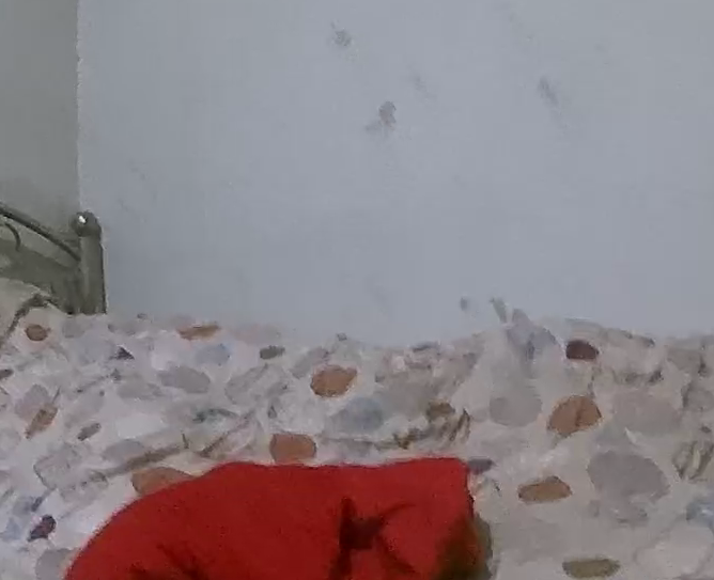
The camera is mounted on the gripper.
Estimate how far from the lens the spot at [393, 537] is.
Around 0.456 metres.
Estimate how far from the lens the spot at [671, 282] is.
Around 1.650 metres.
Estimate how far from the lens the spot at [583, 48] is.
Around 1.721 metres.
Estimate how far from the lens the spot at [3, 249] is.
Around 1.991 metres.
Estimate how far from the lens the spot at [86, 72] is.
Around 2.331 metres.
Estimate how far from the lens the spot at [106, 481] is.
Around 0.780 metres.
